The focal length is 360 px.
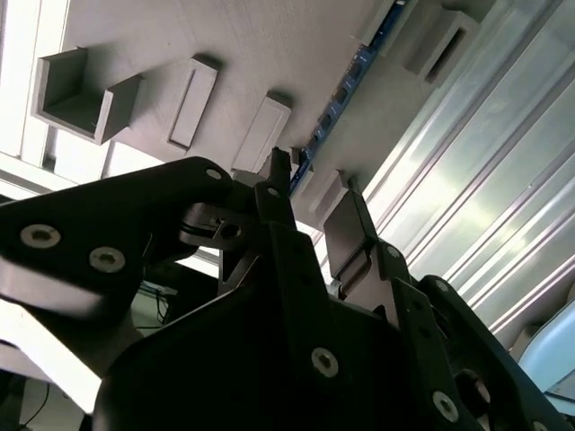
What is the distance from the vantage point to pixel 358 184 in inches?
9.69

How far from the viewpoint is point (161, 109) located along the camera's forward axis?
0.221m

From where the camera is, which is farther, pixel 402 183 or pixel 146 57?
pixel 402 183

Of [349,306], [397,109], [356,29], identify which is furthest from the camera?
[397,109]

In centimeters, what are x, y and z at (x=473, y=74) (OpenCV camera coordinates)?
(11.4, -8.4, 21.5)

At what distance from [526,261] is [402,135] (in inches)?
6.40

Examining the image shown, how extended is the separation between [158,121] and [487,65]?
205 mm

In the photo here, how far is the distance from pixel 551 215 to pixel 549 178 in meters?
0.033

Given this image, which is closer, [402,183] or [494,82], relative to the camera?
[494,82]

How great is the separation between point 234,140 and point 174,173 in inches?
5.33

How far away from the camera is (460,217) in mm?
268

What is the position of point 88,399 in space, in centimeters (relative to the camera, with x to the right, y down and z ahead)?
(-3.5, 3.3, 6.2)

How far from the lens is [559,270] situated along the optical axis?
0.292 m

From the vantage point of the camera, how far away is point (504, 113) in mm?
227

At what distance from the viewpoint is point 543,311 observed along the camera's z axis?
1.032 feet

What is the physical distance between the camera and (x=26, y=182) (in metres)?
0.259

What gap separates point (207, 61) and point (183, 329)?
0.181 metres

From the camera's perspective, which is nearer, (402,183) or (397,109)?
(397,109)

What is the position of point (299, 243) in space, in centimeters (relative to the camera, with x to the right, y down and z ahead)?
(0.3, 0.8, 9.2)

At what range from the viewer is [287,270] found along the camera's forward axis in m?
0.082

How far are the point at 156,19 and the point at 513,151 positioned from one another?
24.0cm

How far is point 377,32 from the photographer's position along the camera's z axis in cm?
18.2

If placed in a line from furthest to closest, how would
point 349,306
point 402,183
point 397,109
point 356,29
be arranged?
point 402,183 > point 397,109 > point 356,29 > point 349,306
